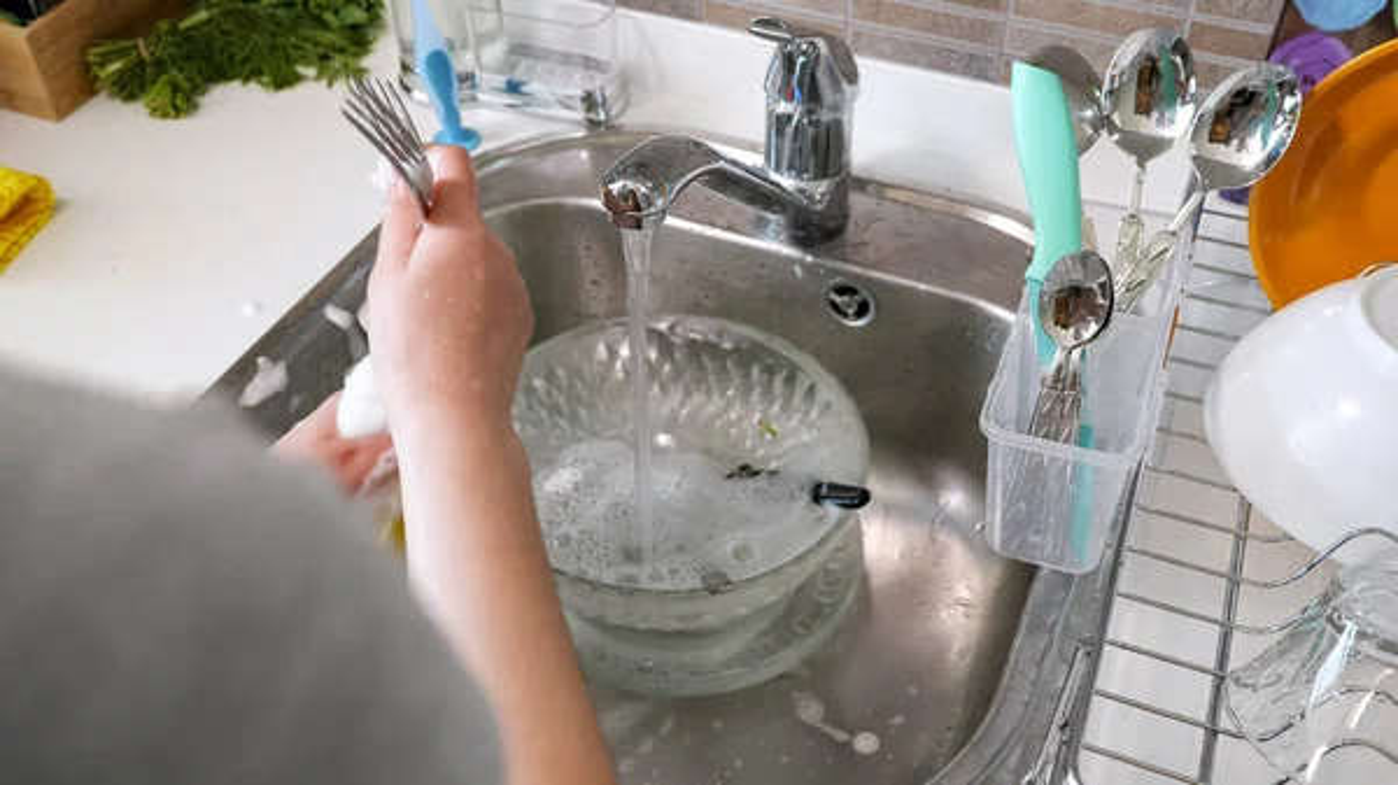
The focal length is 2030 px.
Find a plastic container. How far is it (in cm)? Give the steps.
Location: (1058, 474)
Edges: (1019, 560), (1126, 315)
Apparent size = √((1126 − 1019)² + (560 − 315)²) = 267 px
Physical size ≈ 11.4 cm
Depth = focal length × physical size / apparent size = 2030 × 11.4 / 267 = 86.7 cm
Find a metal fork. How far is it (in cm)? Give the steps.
Location: (390, 133)
Edges: (357, 78), (429, 208)
Apparent size = √((429 − 357)² + (208 − 78)²) = 149 px
Physical size ≈ 6.8 cm
Depth = focal length × physical size / apparent size = 2030 × 6.8 / 149 = 92.6 cm
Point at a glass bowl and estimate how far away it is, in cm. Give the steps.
Location: (702, 494)
Edges: (623, 322), (763, 676)
Apparent size = √((763 − 623)² + (676 − 322)²) = 381 px
Physical size ≈ 19.4 cm
Depth = focal length × physical size / apparent size = 2030 × 19.4 / 381 = 103.4 cm
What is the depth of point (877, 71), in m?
1.123
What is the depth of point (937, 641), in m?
1.020
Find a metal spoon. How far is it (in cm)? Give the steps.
Location: (1224, 154)
Edges: (1119, 308), (1287, 68)
Apparent size = √((1287 − 1119)² + (308 − 68)²) = 293 px
Physical size ≈ 13.1 cm
Depth = focal length × physical size / apparent size = 2030 × 13.1 / 293 = 90.8 cm
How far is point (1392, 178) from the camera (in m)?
0.948
